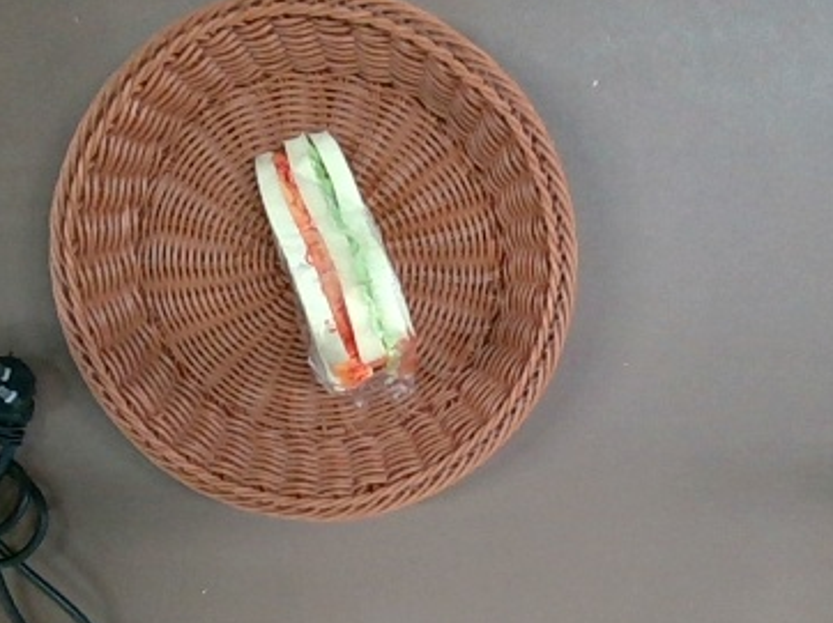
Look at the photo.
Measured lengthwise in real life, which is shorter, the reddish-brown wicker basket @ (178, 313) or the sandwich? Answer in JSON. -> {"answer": "sandwich"}
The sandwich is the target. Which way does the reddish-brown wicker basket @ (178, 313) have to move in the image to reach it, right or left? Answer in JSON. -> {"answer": "right"}
